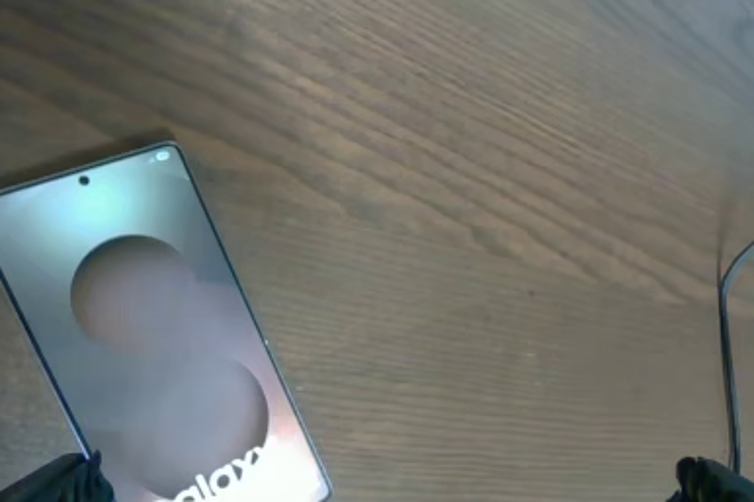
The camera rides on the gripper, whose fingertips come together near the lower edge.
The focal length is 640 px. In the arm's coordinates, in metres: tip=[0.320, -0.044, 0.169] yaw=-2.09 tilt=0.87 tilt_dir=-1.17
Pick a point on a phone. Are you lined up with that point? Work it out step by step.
Phone: at (100, 239)
Going straight down, the gripper lands at: (127, 432)
Offset right in the picture ≈ -0.017 m
Offset up in the picture ≈ 0.070 m
Picture right, in the arm's axes = (cos(yaw), sin(yaw)) = (cos(-2.09), sin(-2.09)) = (-0.496, -0.868)
Picture up, in the arm's axes = (-sin(yaw), cos(yaw)) = (0.868, -0.496)
Move = offset right × picture right + offset up × picture up = -0.017 × (-0.496, -0.868) + 0.070 × (0.868, -0.496) = (0.069, -0.020) m
New position = tip + move = (0.320, -0.044) + (0.069, -0.020) = (0.389, -0.064) m
Distance to move = √(0.069² + (-0.020)²) = 0.072 m
Lined up (within 0.02 m)? 0.072 ≥ 0.02, so no
